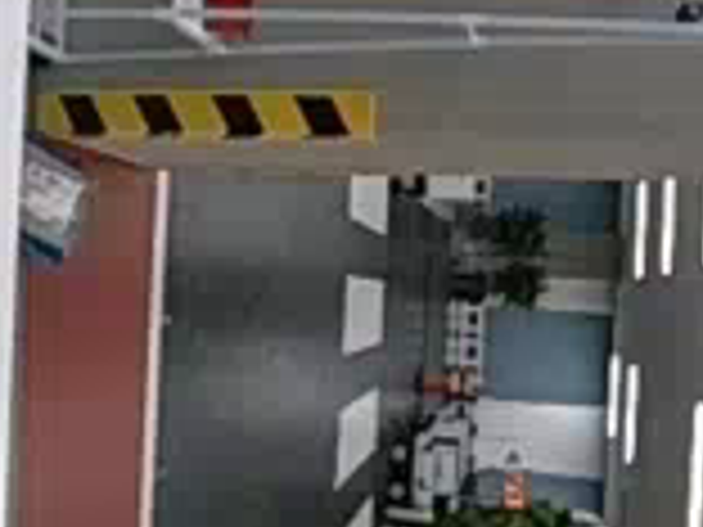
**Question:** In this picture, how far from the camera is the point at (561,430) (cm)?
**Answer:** 1442.6

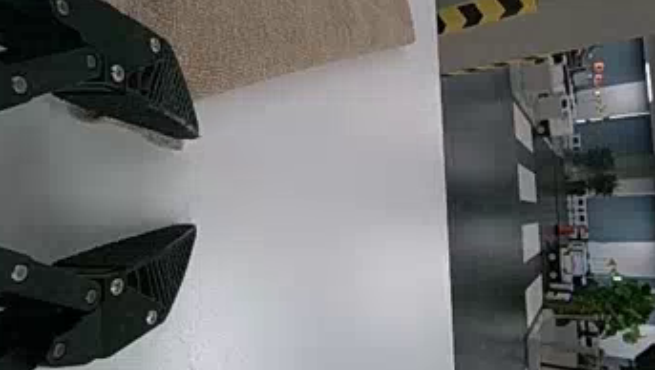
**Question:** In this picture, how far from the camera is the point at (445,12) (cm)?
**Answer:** 210.4

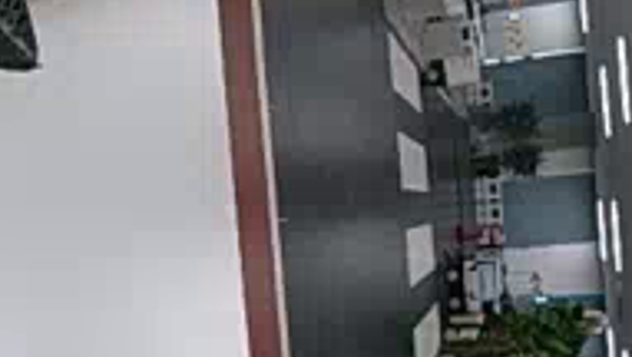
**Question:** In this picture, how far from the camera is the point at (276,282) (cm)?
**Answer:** 316.8

